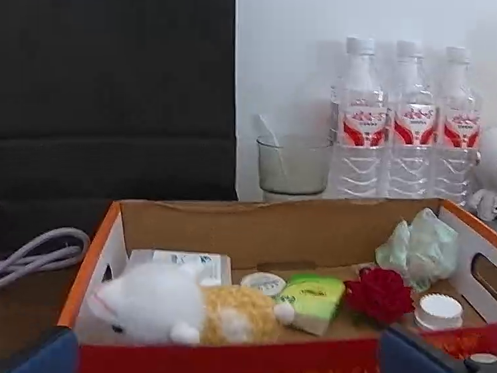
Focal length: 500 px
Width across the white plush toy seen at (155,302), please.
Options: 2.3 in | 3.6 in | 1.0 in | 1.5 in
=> 1.5 in
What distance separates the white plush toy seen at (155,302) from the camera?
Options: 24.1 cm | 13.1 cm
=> 24.1 cm
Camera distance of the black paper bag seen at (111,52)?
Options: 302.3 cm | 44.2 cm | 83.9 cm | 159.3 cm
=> 44.2 cm
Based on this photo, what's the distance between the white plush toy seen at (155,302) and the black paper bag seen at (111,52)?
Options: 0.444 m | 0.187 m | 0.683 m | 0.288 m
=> 0.288 m
